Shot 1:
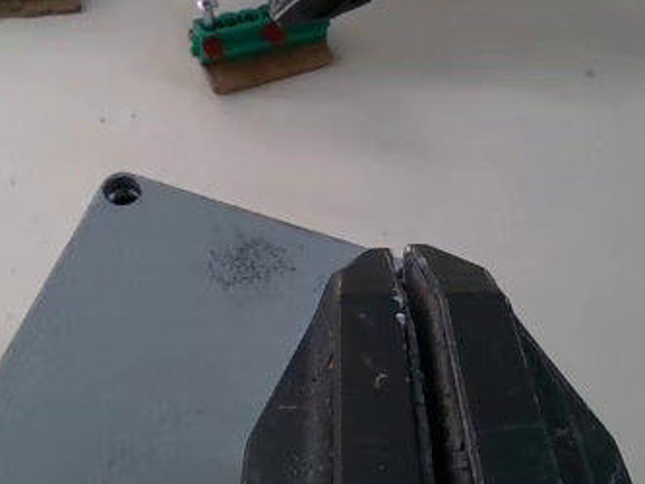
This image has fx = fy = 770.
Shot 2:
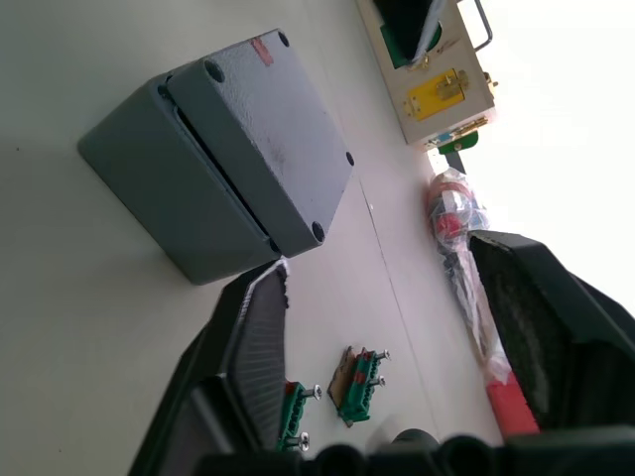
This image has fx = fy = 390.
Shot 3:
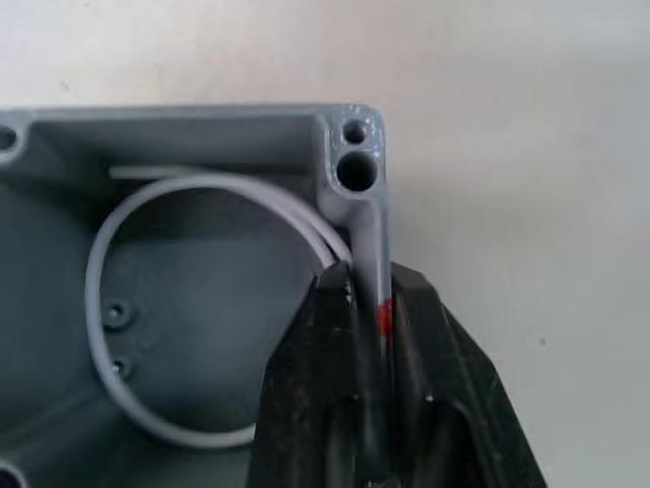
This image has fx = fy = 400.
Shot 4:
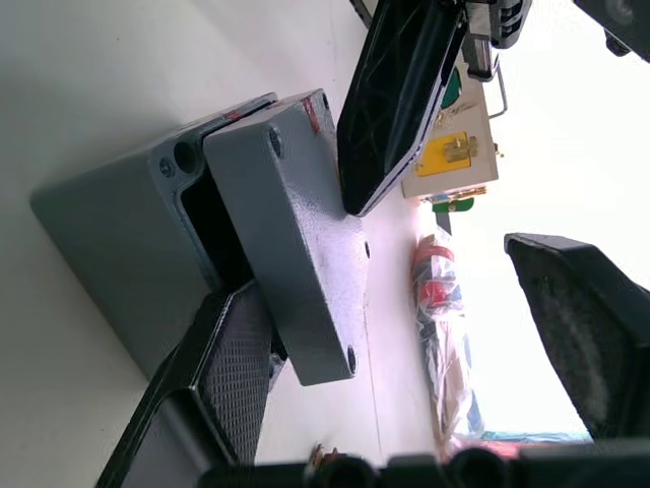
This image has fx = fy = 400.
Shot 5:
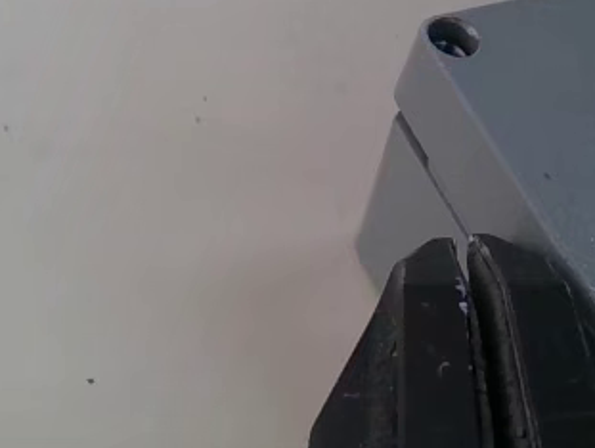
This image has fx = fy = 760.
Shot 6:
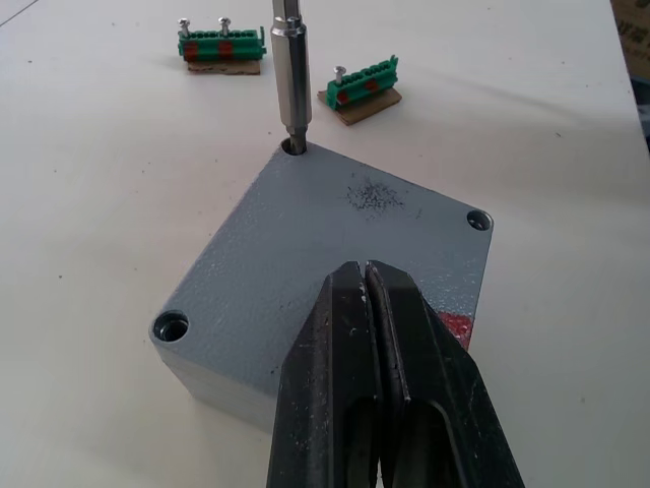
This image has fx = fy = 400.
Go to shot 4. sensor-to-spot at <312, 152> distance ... 11.5 cm
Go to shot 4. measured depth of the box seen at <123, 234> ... 9.2 cm
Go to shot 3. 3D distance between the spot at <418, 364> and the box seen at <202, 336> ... 6.2 cm
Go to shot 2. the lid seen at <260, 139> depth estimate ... 11.9 cm
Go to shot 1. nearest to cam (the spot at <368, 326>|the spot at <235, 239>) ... the spot at <368, 326>
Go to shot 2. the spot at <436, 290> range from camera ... 44.8 cm
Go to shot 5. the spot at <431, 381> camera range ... 6.8 cm
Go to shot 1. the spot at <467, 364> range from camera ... 6.8 cm
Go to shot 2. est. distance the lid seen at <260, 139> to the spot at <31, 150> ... 6.3 cm
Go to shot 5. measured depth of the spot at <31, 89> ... 15.8 cm
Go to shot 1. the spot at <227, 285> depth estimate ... 14.7 cm
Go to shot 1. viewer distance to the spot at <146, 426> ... 13.0 cm
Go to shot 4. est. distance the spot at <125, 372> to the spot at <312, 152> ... 8.2 cm
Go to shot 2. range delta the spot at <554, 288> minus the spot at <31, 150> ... -3.6 cm
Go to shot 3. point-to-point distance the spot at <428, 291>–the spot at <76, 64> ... 10.5 cm
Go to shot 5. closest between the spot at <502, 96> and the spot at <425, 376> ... the spot at <425, 376>
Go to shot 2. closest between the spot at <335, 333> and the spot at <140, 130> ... the spot at <140, 130>
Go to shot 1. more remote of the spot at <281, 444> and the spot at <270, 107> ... the spot at <270, 107>
